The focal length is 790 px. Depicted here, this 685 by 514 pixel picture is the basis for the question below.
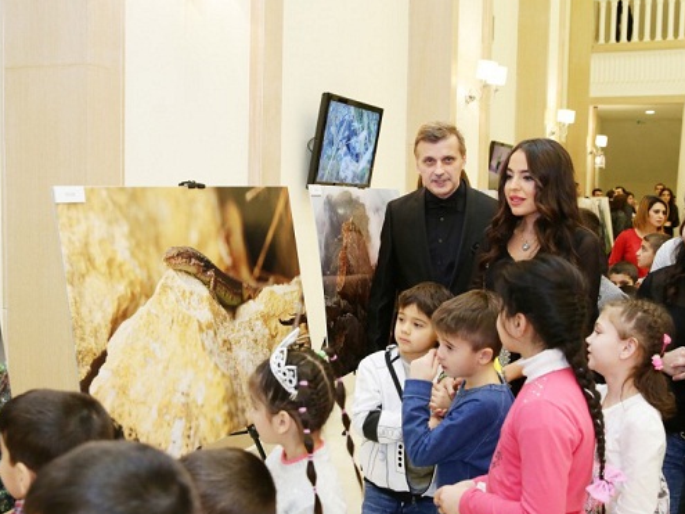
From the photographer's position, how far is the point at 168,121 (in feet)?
15.6

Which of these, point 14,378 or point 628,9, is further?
point 628,9

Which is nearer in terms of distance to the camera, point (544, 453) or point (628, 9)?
point (544, 453)

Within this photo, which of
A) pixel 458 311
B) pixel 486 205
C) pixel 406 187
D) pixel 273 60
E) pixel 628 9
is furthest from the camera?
pixel 628 9

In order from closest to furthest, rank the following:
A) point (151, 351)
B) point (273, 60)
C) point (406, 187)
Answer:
point (151, 351) < point (273, 60) < point (406, 187)

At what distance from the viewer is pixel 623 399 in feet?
9.90

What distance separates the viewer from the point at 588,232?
11.0 ft

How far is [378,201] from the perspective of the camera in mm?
6164

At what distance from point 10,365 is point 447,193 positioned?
7.90 ft

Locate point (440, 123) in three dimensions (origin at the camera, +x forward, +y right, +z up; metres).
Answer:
(4.03, 0.50, 0.68)

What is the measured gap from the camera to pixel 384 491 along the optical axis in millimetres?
3113

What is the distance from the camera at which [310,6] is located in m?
6.72

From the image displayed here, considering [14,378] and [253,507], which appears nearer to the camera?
[253,507]

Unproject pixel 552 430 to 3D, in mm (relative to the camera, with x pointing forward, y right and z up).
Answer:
(2141, 567, -467)

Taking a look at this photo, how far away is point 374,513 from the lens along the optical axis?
10.3ft

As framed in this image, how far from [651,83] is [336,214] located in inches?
598

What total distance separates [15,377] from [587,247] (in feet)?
9.27

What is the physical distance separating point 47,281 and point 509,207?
88.2 inches

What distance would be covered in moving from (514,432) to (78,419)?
1216 millimetres

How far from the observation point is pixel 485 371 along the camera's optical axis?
106 inches

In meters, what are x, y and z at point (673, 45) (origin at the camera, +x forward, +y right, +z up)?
(18.10, 7.51, 4.81)

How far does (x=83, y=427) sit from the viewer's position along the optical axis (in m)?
2.13

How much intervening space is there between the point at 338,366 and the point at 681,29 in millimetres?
16168
